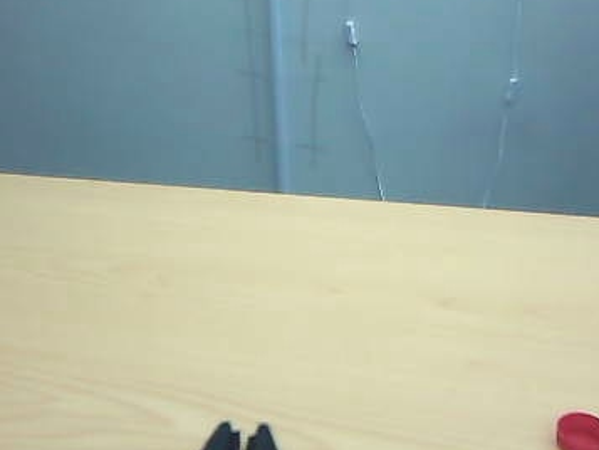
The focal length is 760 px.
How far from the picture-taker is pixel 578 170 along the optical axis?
1.959 m

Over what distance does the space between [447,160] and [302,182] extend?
420mm

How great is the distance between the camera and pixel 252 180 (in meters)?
2.229

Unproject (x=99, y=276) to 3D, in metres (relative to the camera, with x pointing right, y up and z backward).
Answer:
(-0.183, -0.046, -0.712)

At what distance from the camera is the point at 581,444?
48.0 centimetres

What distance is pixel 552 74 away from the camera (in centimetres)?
186.6

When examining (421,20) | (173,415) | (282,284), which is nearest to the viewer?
(173,415)

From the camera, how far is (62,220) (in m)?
0.823

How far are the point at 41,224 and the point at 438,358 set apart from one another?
45.5 centimetres

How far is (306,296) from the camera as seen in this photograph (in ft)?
2.190

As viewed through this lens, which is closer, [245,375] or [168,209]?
[245,375]

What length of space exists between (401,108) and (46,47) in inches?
40.90

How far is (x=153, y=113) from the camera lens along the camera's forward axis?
2.208m

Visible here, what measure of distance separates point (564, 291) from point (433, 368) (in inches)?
6.34

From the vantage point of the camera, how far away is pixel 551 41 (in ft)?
6.013

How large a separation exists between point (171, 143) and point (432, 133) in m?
0.763

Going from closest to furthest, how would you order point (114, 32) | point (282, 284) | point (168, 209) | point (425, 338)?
point (425, 338)
point (282, 284)
point (168, 209)
point (114, 32)

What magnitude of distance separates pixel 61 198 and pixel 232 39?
1.273 metres

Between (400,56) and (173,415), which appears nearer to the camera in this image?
(173,415)

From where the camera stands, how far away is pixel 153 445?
0.512 metres

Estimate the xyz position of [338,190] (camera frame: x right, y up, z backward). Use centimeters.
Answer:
(11.0, 9.8, -217.4)

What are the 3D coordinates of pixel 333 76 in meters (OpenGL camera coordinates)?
(0.090, 0.399, -2.024)

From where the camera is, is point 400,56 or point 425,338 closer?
point 425,338
